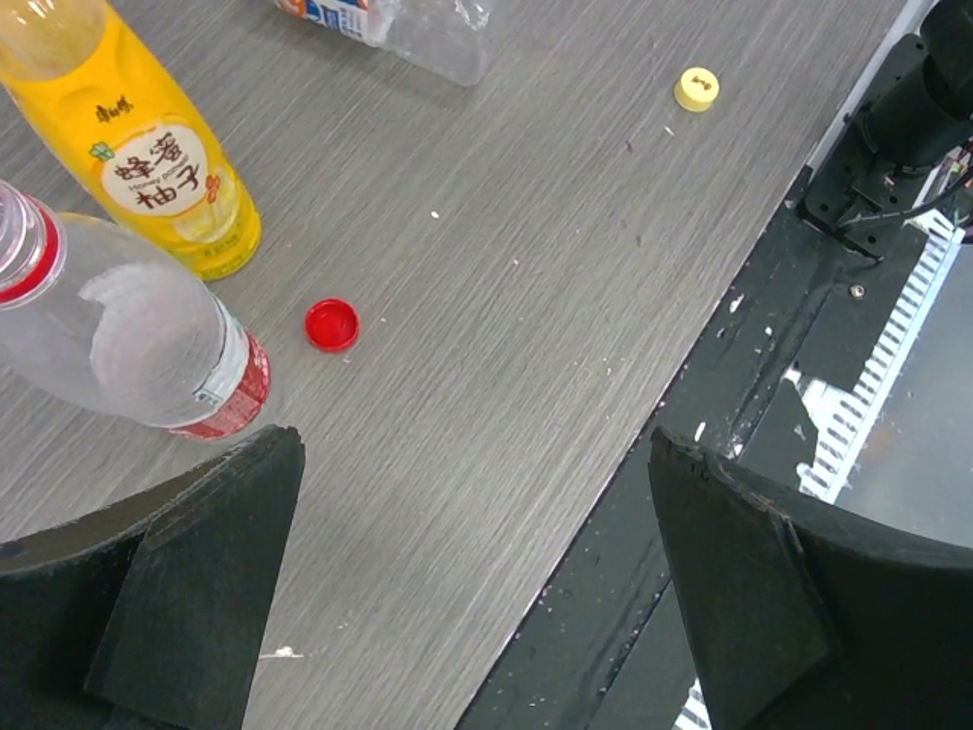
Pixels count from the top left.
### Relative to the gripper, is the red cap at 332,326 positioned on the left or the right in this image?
Left.

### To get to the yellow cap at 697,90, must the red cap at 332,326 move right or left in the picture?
Right.

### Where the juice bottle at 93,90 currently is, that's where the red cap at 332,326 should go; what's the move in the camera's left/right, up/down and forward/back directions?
5.0 cm to the left, 7.7 cm up, 14.8 cm back.

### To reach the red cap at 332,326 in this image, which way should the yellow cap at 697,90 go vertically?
Down.

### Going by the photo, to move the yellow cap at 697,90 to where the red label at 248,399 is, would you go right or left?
Left.

